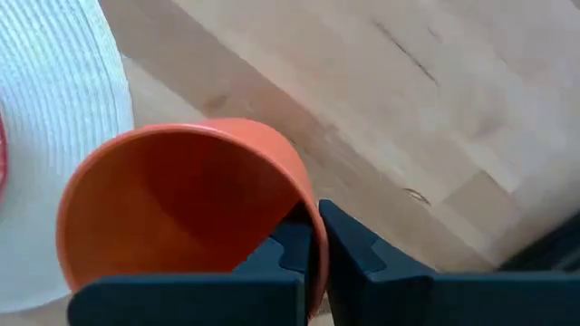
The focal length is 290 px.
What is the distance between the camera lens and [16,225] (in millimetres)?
226

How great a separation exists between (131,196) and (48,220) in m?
0.170

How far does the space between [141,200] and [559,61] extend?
22.2cm

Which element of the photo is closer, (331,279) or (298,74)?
(331,279)

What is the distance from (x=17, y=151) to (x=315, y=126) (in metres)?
0.205

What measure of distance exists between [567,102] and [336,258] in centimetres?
18.1

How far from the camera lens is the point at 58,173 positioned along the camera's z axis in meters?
0.207

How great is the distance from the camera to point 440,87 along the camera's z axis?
0.168 meters

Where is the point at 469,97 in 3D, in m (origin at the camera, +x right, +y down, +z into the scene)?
(0.104, -0.038, 0.169)

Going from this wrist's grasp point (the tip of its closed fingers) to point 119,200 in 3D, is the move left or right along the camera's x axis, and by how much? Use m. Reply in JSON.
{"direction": "left", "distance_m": 0.073}

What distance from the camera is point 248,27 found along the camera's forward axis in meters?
0.165

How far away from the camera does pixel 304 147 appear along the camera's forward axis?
7.38 inches

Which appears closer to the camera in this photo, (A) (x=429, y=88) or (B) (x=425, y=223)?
(A) (x=429, y=88)

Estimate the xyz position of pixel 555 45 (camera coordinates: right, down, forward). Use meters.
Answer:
(0.142, -0.063, 0.156)

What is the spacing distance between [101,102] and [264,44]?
11.1 cm

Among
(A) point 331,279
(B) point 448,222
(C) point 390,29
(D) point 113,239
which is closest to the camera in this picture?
(A) point 331,279

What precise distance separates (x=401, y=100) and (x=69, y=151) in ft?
0.726

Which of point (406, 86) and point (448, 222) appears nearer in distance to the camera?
point (406, 86)

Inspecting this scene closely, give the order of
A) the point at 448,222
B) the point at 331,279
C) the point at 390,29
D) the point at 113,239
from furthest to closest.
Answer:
the point at 448,222, the point at 390,29, the point at 113,239, the point at 331,279

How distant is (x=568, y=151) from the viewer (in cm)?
17.6

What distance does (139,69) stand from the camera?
17.7 cm

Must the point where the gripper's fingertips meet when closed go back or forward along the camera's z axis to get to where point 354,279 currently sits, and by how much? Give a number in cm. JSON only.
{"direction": "back", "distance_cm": 4.5}

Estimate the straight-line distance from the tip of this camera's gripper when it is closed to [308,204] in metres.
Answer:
0.032

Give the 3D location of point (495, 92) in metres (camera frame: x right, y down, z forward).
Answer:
(0.118, -0.040, 0.167)

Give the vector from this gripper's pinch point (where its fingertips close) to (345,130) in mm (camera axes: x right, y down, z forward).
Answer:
(24, -39, 72)

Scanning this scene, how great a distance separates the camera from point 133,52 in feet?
0.570

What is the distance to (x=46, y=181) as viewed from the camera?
8.28 inches
